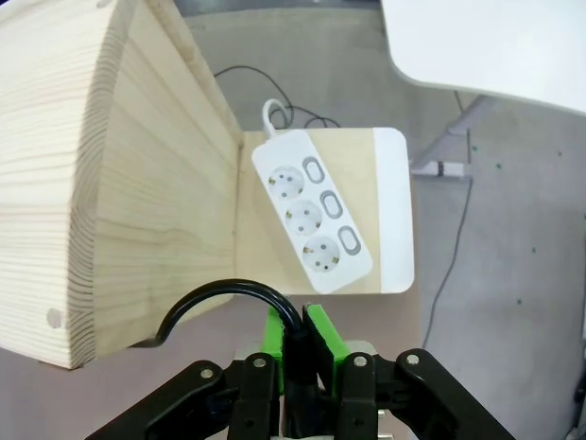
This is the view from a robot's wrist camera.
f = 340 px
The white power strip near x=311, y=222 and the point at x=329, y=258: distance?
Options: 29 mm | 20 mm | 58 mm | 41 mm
41 mm
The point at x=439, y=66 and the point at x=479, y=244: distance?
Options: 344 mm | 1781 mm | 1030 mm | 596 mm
1030 mm
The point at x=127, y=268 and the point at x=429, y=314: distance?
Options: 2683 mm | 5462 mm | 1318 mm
1318 mm
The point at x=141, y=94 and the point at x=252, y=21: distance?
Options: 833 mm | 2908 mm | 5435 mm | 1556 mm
1556 mm
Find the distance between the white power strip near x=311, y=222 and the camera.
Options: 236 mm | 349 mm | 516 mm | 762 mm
349 mm
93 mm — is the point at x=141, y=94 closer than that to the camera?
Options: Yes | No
No
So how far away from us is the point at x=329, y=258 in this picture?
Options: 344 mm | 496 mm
344 mm
